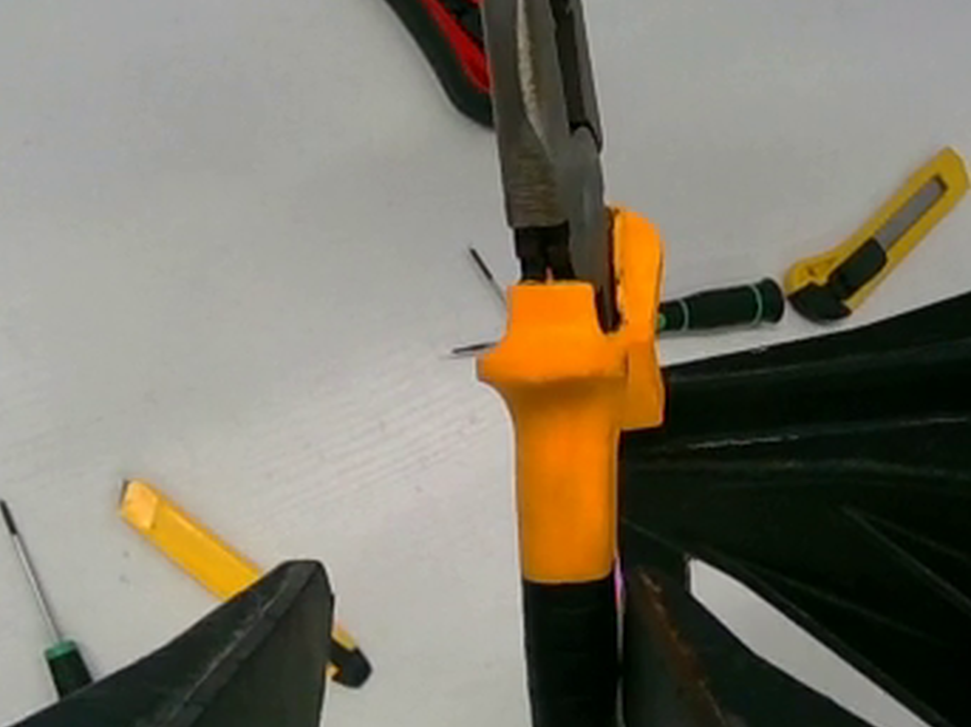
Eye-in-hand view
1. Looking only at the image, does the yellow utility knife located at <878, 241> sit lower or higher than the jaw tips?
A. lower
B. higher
B. higher
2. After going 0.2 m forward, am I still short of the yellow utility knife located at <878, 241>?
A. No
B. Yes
B. Yes
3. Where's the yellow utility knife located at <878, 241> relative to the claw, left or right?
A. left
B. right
B. right
